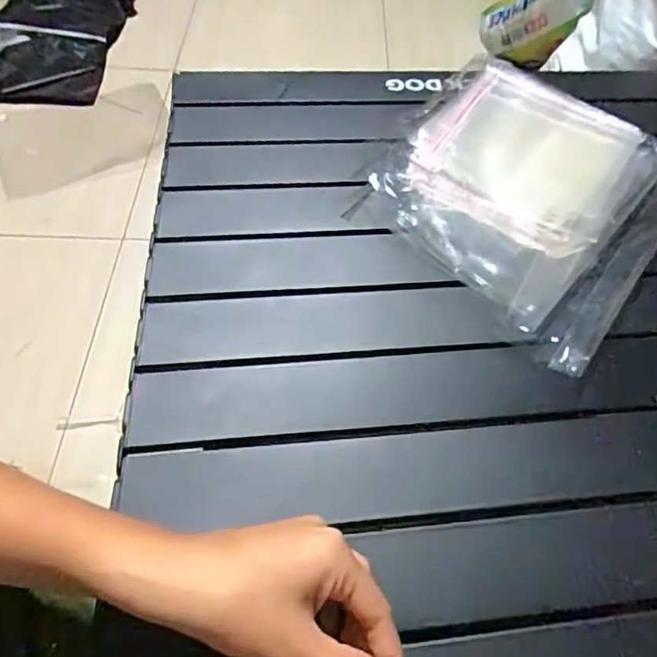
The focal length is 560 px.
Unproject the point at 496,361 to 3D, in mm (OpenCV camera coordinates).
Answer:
(126, 24, 413)

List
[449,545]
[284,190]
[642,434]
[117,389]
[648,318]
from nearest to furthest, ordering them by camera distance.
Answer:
[449,545] → [642,434] → [648,318] → [284,190] → [117,389]

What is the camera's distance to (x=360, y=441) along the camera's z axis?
38.2cm

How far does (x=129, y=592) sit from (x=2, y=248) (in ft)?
3.155

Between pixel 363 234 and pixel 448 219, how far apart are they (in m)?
0.077

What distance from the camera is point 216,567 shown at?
271 mm

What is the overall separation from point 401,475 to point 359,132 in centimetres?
32.9

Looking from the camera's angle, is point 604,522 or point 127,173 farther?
point 127,173

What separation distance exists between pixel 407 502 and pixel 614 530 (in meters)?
0.131

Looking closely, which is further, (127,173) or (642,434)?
(127,173)

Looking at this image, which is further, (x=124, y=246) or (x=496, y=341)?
(x=124, y=246)

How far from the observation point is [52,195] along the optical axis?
1.082m

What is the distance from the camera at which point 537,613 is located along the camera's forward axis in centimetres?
33.3

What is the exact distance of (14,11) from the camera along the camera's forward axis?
1.298 m

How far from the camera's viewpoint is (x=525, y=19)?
1121 mm

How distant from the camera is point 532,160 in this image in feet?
1.613

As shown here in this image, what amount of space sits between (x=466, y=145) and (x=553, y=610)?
1.238 ft

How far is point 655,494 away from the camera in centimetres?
36.5

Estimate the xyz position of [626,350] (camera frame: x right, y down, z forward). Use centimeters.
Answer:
(22.9, 1.6, 41.8)

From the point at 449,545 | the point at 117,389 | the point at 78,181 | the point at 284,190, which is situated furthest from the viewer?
the point at 78,181

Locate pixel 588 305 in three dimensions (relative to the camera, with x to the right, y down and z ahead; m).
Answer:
(0.208, -0.019, 0.431)

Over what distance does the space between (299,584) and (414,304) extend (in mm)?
230

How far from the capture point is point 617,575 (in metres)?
0.341
